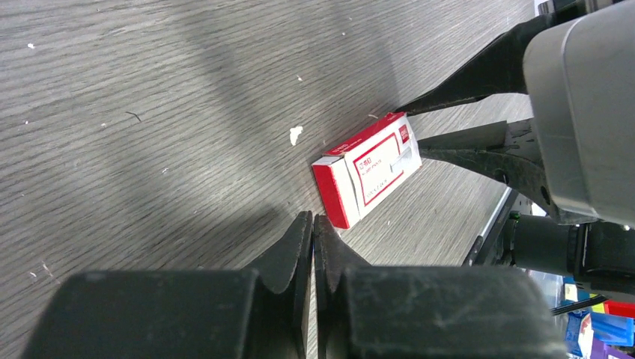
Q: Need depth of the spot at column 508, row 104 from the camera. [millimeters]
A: 395 millimeters or so.
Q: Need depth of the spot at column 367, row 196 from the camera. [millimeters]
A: 171 millimeters or so.
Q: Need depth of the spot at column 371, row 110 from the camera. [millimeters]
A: 198 millimeters or so.
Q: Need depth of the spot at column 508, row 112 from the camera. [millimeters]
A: 396 millimeters or so.
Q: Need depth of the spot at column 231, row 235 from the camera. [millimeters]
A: 133 millimeters or so.
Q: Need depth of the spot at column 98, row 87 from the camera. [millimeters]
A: 99 millimeters or so.
